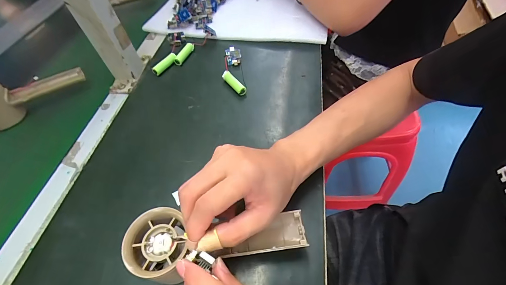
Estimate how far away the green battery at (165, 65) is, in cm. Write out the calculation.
Endpoints: (154, 73), (175, 54)
Actual span ~ 4.9 cm
Span in pixels = sqrt((175 - 154)**2 + (73 - 54)**2) = 28 px
Focal length ~ 250 px
Depth = focal length * actual span / span in pixels = 250 * 4.9 / 28 = 43.8 cm
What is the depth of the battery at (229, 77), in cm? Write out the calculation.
Endpoints: (232, 45), (240, 95)
Actual span ~ 8.3 cm
Span in pixels = sqrt((240 - 232)**2 + (95 - 45)**2) = 51 px
Depth = focal length * actual span / span in pixels = 250 * 8.3 / 51 = 40.7 cm
